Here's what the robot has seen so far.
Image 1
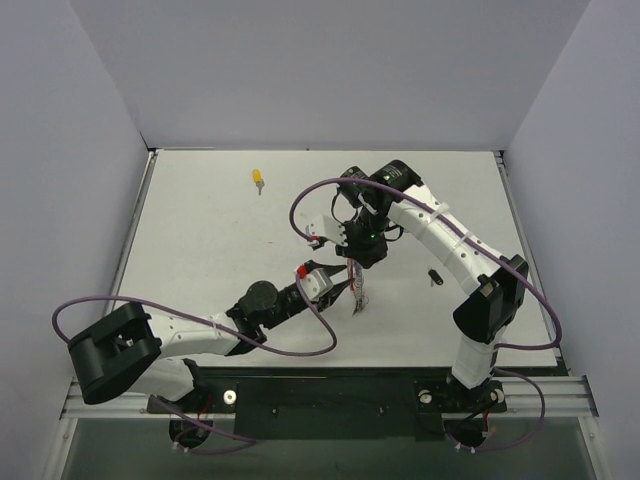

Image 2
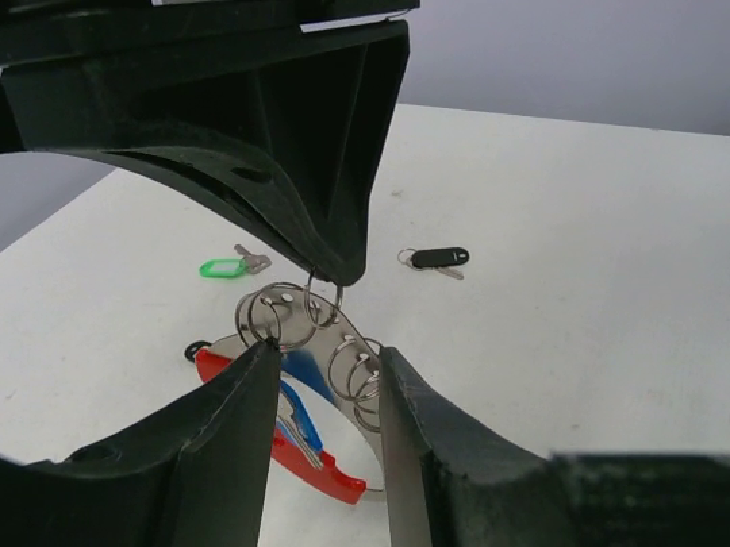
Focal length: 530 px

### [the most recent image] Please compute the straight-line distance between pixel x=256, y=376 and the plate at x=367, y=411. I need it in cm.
Just about 7.8 cm.

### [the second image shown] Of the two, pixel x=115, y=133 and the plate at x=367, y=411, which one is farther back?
The plate at x=367, y=411, it's more distant.

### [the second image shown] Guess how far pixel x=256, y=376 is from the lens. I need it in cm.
The depth is 11.5 cm.

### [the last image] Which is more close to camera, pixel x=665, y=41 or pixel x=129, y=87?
Pixel x=129, y=87 is nearer.

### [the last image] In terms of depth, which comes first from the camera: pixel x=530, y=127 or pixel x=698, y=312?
I'd say pixel x=698, y=312.

